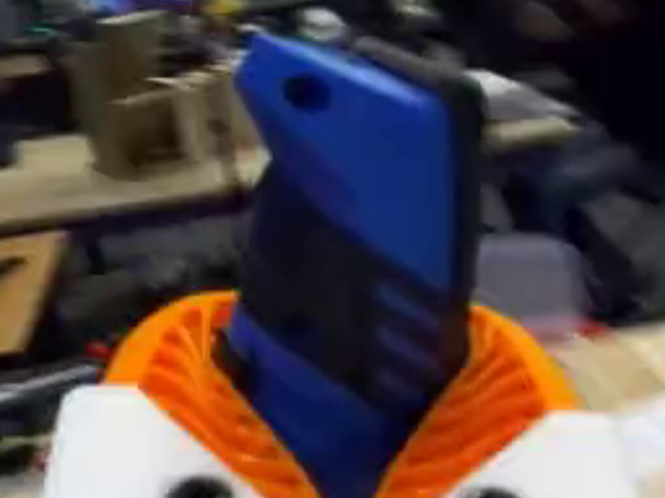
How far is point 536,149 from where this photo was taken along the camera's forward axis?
1955 millimetres

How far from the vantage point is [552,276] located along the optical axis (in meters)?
0.891

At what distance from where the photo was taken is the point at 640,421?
0.852m

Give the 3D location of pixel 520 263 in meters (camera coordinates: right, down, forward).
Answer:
(0.174, 0.013, 0.880)

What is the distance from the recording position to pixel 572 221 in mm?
2415

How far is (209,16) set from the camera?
3.462 metres

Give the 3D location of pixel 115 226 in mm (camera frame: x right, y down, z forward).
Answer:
(-421, -43, 1837)

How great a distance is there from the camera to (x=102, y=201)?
73.74 inches

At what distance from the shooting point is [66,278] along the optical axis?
1.629 m

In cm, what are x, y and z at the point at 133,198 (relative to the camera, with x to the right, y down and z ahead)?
(-38.9, -10.0, 185.6)

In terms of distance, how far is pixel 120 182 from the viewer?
6.518 feet

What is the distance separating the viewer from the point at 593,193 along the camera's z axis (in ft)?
7.922
